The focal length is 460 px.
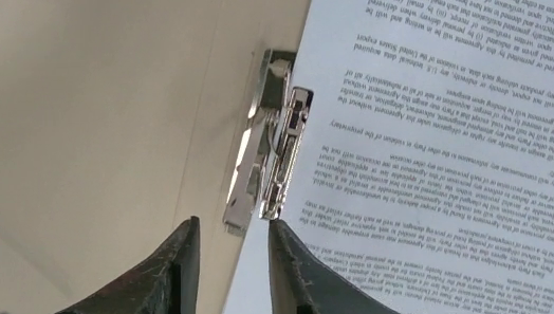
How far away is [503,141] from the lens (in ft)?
0.821

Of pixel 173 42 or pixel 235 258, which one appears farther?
pixel 235 258

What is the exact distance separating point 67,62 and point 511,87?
0.736 feet

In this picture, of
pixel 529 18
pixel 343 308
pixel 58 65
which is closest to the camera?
pixel 343 308

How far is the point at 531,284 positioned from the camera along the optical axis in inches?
10.78

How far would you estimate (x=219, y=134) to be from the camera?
0.755 ft

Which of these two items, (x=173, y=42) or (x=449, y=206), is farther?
(x=449, y=206)

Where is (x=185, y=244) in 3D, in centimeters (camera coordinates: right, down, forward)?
(-2.4, 2.3, 11.6)

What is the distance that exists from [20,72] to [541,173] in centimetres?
27.6

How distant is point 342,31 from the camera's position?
0.226 metres

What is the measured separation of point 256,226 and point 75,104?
111mm

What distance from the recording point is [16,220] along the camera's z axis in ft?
0.742

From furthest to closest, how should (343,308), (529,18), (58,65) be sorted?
(529,18) → (58,65) → (343,308)

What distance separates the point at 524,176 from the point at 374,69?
105 mm

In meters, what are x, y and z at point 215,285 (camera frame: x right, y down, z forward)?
(-0.034, 0.071, 0.249)

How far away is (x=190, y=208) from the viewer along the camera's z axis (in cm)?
23.7

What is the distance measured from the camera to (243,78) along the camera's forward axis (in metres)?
0.225

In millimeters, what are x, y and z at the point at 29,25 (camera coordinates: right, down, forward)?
(-117, -62, 207)

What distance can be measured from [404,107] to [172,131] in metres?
0.118

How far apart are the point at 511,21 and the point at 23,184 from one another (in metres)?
0.259

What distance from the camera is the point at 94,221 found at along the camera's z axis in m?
0.232

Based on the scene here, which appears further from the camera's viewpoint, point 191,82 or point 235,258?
point 235,258

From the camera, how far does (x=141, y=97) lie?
0.221 m
